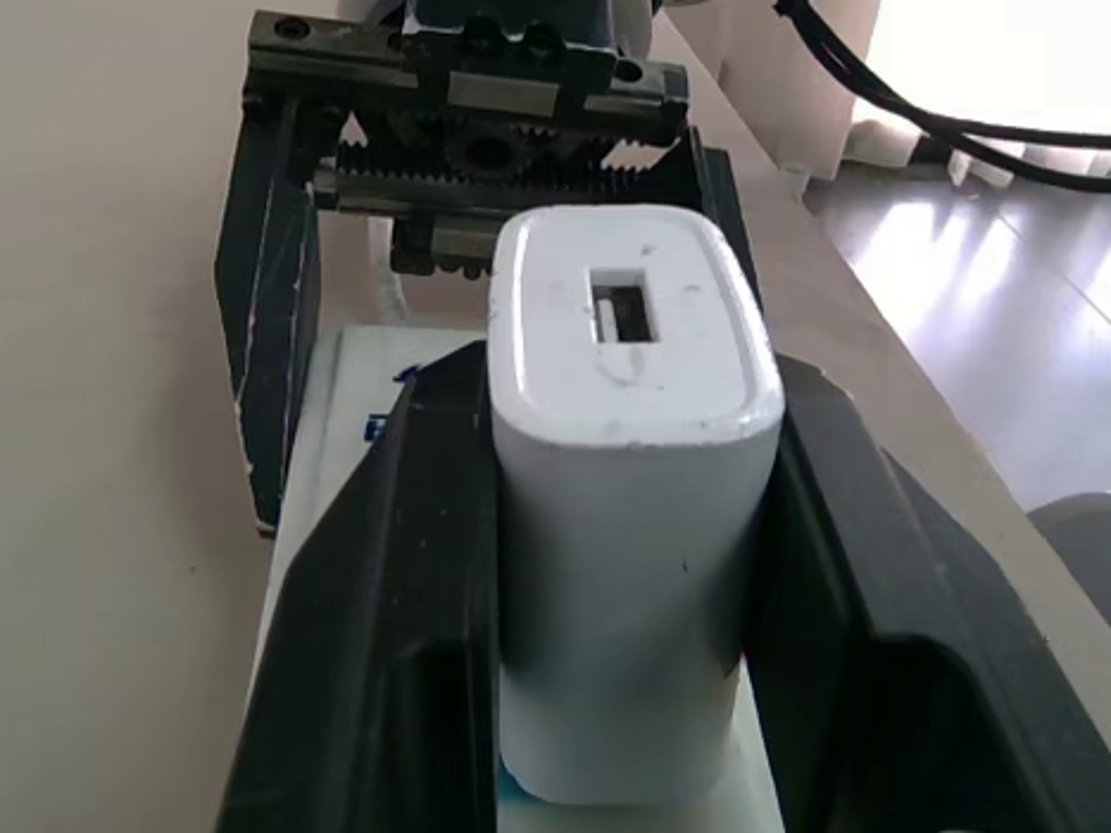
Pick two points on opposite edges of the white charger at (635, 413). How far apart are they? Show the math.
True span ≈ 5.6 cm
Edge pixels: (628, 204), (650, 801)
Span in the image = sqrt((650 - 628)^2 + (801 - 204)^2) = 597 px
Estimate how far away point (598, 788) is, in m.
0.087
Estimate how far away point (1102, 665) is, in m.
0.156
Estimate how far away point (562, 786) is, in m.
0.087
